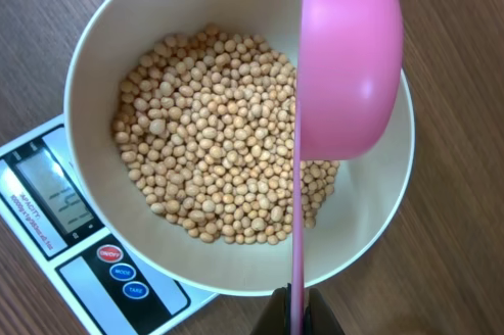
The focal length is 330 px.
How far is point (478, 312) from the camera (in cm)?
31.2
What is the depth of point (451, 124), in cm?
32.0
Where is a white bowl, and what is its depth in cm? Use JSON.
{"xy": [234, 270], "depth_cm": 17.2}
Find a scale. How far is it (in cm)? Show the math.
Location: (128, 301)
Edge pixels: (20, 137), (166, 331)
Span in the image = sqrt((166 - 20)^2 + (331 - 137)^2) = 243 px
Real span ≈ 15.1 cm
Depth = focal length * real span / span in the image = 330 * 15.1 / 243 = 20.5 cm
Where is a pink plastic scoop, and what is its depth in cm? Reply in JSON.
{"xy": [353, 30], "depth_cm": 10.4}
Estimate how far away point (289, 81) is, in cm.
21.6
